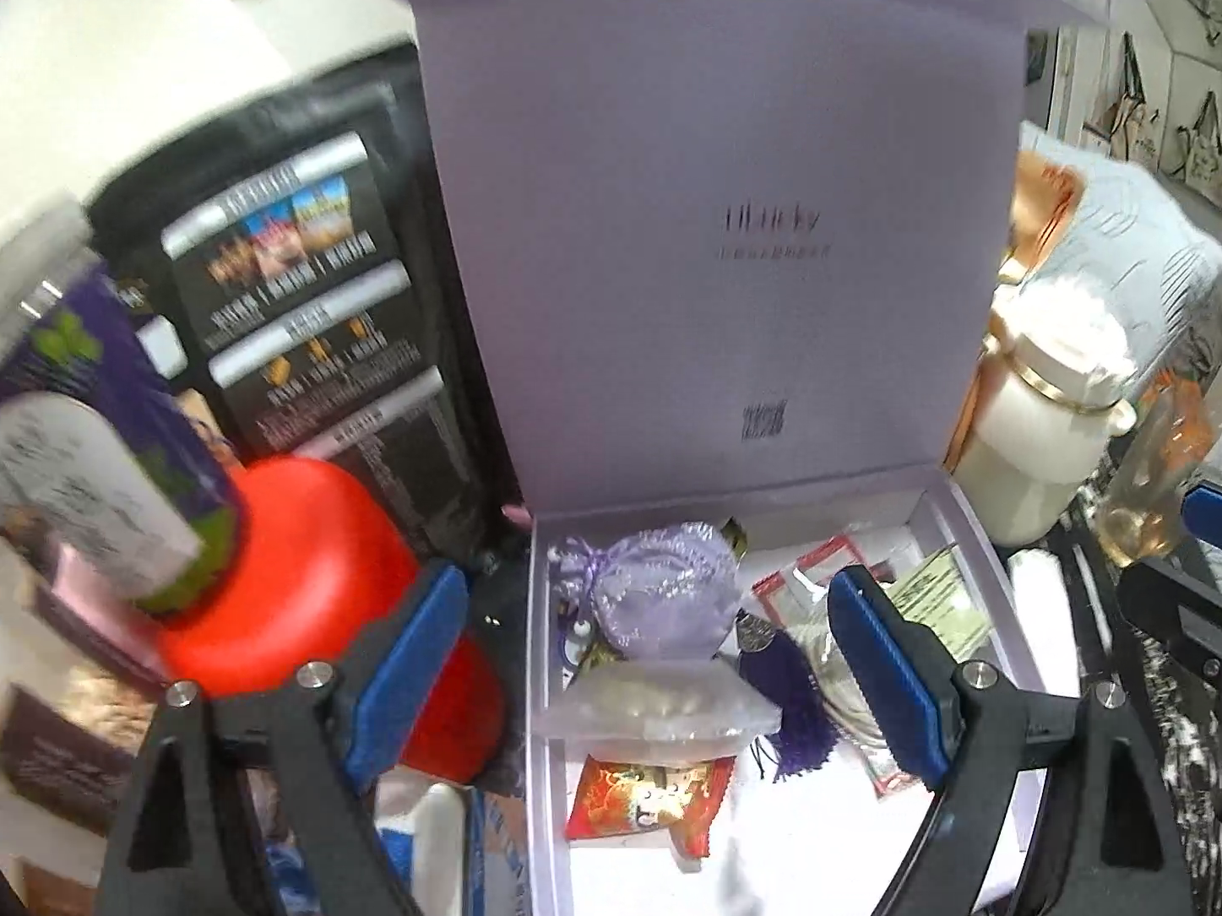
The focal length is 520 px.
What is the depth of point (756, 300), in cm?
17.8
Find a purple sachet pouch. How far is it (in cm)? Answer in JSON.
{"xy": [665, 594], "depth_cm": 17.9}
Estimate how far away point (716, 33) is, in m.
0.12
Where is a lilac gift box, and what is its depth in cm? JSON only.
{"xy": [726, 145], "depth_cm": 14.3}
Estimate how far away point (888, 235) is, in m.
0.16
